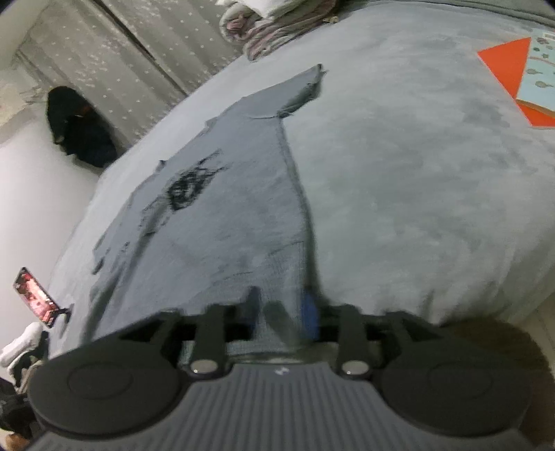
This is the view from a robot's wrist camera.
Query: Distance of the curtain near (138, 52) from the lens?
[A] 402.9 cm [B] 266.7 cm [C] 608.7 cm [D] 176.5 cm
Result: [D] 176.5 cm
Query: What distance is the dark garment near (80, 128) from the camera at?
[A] 284.2 cm [B] 119.1 cm [C] 184.0 cm
Result: [C] 184.0 cm
Query: Need depth of the point at (416, 270) from the camera.
[A] 5.8 cm [B] 26.9 cm [C] 12.5 cm
Result: [C] 12.5 cm
